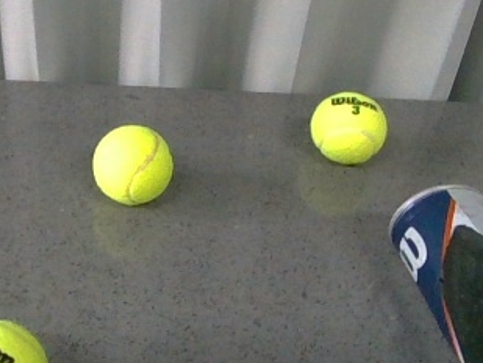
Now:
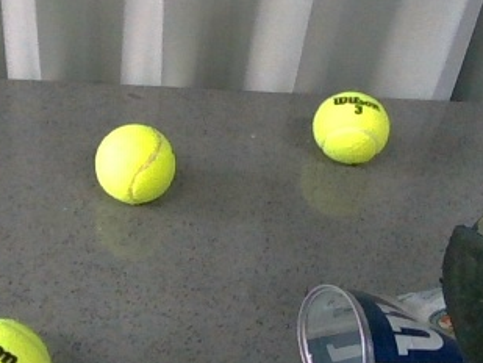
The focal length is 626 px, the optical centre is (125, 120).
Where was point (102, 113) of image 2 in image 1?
[100, 114]
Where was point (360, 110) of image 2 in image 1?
[357, 110]
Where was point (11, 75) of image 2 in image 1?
[9, 76]
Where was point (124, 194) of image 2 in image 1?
[121, 195]
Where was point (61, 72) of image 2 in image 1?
[59, 73]
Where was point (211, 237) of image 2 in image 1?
[209, 237]
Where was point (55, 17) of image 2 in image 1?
[53, 18]
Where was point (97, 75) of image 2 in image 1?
[95, 76]
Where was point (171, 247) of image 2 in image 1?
[168, 248]
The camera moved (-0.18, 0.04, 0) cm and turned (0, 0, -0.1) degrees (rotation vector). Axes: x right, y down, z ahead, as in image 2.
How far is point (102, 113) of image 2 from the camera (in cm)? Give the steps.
Same point in image 1: (100, 114)
Lens distortion: small
Without the rotation = (100, 114) rotated by (0, 0, 0.1) degrees = (100, 114)
Parallax in x = 100 − 102 = -2 px, too small to triangulate
Depth by eye ≈ 66.9 cm
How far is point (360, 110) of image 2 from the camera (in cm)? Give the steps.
Same point in image 1: (357, 110)
Lens distortion: small
Without the rotation = (357, 110) rotated by (0, 0, 0.1) degrees = (357, 110)
Parallax in x = 357 − 360 = -3 px, too small to triangulate
Depth by eye ≈ 57.4 cm
